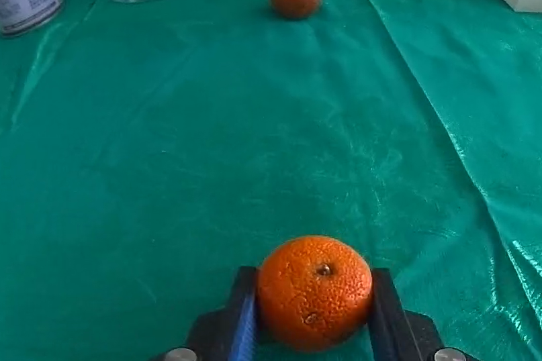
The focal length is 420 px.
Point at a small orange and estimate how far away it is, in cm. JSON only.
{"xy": [314, 285], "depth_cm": 10.6}
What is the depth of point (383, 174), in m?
0.162
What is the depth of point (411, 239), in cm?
14.2
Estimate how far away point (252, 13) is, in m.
0.246
